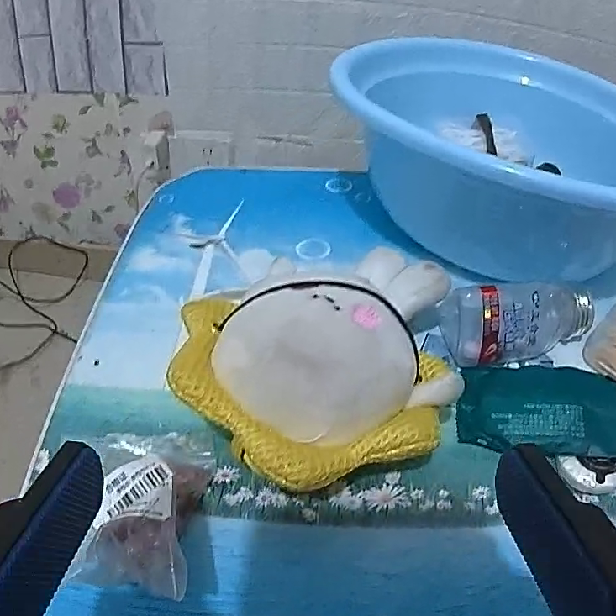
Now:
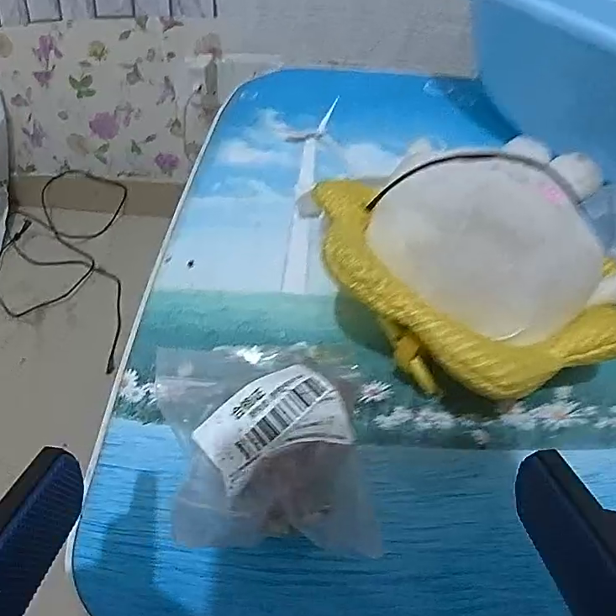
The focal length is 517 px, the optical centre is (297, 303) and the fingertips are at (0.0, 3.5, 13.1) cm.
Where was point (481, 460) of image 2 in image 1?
[306, 533]
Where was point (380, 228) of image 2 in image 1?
[216, 351]
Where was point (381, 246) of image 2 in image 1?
[217, 364]
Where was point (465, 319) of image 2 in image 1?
[276, 426]
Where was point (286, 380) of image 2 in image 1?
[143, 466]
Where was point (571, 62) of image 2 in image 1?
[434, 175]
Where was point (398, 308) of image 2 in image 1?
[221, 416]
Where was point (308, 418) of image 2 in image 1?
[149, 497]
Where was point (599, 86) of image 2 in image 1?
[462, 196]
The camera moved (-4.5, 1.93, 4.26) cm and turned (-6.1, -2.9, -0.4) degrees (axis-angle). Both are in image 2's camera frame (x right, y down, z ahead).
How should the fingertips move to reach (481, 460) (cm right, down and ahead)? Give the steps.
Match in image 1: (306, 533)
Lens distortion: too large to triangulate
Depth by eye ≈ 15.0 cm
Right of the camera ≈ 5.8 cm
Down from the camera ≈ 4.9 cm
From the fingertips = (right, down, depth) - fingertips = (5.8, 4.9, 15.0) - (0.0, 3.5, 13.1) = (5.8, 1.4, 1.9) cm
Is that point where the fingertips would close? no
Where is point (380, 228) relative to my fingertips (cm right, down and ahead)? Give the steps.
Match in image 1: (216, 351)
Lens distortion: small
Without the rotation = (216, 351) rotated by (6.1, 2.9, 0.4) degrees = (243, 295)
Parallax in x = 243 - 380 = -137 px
Pixels from centre = 243 - 297 = -54 px
Depth = (focal length * move right - pixels from centre * move ahead) / parallax = (517 * (-4.5) - (-54) * 4.26) / (-137) = (-2326.5 - (-230.04)) / (-137) = -2096.46 / (-137) = 15.3 cm
Right of the camera = (x - centre x) * depth / focal length = (380 - 297) * 15.3 / 517 = 2.5 cm
Down from the camera = (y - centre y) * depth / focal length = (228 - 303) * 15.3 / 517 = -2.2 cm
From the fingertips = (right, down, depth) - fingertips = (2.5, -2.2, 15.3) - (0.0, 3.5, 13.1) = (2.5, -5.7, 2.2) cm
Is that point where the fingertips would close? no
